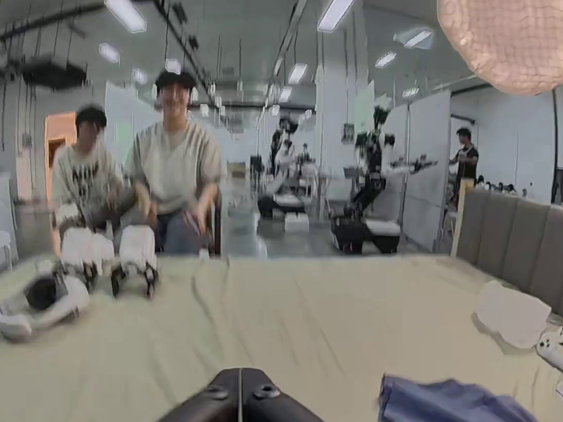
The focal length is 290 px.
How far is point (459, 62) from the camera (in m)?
5.211
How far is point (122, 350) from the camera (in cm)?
54.4
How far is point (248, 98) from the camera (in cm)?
714.1
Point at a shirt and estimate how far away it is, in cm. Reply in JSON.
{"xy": [175, 165], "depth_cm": 148.9}
